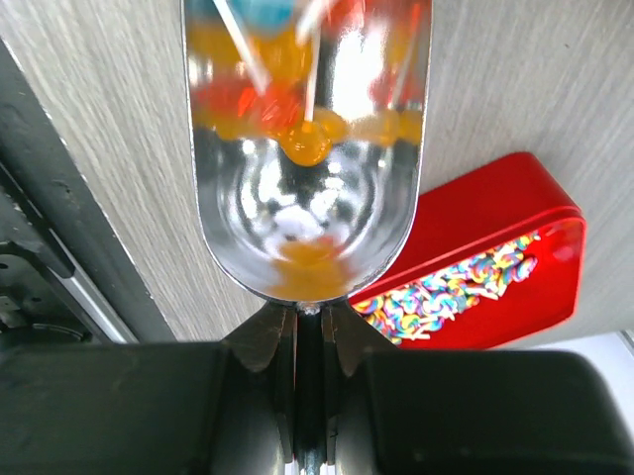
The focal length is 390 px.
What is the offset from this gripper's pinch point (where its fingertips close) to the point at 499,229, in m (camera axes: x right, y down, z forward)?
(0.112, -0.023, 0.084)

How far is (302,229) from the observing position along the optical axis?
11.1cm

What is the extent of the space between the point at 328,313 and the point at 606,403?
0.073m

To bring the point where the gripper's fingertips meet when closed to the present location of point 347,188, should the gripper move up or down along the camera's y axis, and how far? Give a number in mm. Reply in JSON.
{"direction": "up", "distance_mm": 32}

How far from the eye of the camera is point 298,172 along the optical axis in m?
0.108

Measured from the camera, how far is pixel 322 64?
0.099m

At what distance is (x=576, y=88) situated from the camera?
0.226 meters

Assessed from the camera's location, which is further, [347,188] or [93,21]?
[93,21]

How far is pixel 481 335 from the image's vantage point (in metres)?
0.378

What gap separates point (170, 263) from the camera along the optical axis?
0.922 ft

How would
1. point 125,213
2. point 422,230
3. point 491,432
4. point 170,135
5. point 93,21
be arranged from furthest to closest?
point 422,230 → point 125,213 → point 170,135 → point 93,21 → point 491,432

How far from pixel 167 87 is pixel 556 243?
0.320m

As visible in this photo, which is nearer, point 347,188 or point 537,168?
point 347,188

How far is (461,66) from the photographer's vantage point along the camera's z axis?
20.2cm

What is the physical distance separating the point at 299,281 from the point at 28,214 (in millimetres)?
207

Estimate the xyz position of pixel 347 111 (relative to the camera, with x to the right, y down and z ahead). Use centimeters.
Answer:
(0.8, -3.4, 10.5)

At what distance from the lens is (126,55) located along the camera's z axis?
168mm

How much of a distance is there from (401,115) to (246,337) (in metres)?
0.073

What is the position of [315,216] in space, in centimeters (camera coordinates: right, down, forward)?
(-0.1, -0.6, 11.2)

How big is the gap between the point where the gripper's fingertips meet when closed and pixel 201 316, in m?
0.223

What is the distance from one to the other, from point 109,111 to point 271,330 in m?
0.156

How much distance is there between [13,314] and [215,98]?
0.924 feet

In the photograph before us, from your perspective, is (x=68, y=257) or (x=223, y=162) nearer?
(x=223, y=162)

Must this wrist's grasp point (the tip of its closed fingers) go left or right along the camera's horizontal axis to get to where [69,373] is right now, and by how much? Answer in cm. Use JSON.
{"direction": "left", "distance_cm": 1.8}

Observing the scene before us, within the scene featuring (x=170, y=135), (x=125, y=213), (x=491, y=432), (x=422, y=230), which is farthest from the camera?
(x=422, y=230)

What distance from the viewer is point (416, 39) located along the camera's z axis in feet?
0.339

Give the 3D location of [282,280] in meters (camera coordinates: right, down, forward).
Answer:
(-0.010, 0.012, 0.108)
